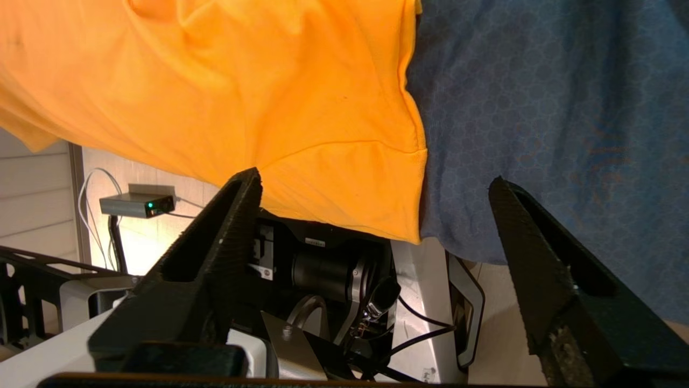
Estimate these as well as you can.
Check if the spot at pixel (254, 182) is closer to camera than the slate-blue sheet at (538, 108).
yes
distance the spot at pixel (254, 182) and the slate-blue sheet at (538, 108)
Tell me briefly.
Somewhere around 13.3 cm.
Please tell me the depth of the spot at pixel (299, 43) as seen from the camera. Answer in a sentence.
I'd estimate 18.2 cm.
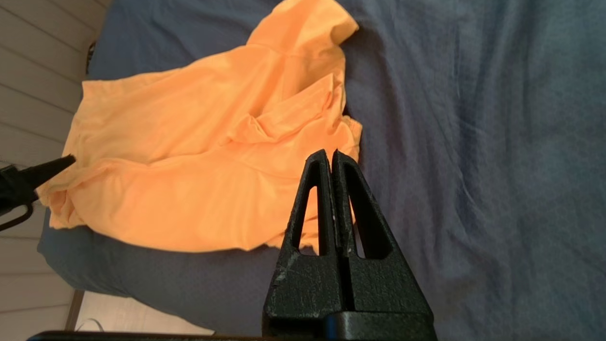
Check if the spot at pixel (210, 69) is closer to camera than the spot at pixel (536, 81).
no
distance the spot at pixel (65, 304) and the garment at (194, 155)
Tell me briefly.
Somewhere around 130.2 cm.
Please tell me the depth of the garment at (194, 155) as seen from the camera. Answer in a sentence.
I'd estimate 43.0 cm.
